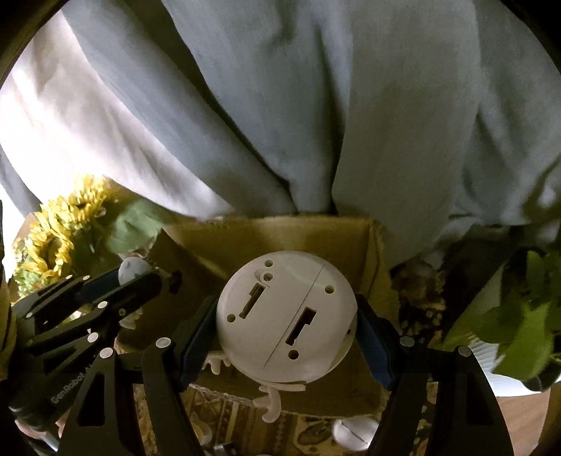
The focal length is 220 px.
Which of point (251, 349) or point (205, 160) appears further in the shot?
point (205, 160)

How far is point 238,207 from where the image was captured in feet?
0.730

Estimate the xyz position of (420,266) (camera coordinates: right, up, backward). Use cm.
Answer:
(18.9, -3.5, -25.4)

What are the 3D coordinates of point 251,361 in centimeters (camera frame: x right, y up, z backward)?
(-1.3, -4.9, -7.8)

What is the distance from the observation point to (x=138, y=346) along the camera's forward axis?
0.161 meters

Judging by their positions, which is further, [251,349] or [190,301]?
[190,301]

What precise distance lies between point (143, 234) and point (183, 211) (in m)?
0.067

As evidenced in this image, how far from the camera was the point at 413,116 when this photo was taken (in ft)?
0.243

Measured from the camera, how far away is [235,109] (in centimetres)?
13.2

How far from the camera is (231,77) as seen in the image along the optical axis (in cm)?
10.8

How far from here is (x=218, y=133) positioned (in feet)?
0.462

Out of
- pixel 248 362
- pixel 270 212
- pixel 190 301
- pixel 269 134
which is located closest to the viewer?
pixel 248 362

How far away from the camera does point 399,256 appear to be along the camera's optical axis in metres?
0.197

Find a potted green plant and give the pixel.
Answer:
[526, 315]

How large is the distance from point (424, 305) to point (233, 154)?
0.288 meters

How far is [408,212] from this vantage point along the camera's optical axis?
140mm

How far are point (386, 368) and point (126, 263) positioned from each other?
170 millimetres

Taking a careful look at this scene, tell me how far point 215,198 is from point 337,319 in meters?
0.276
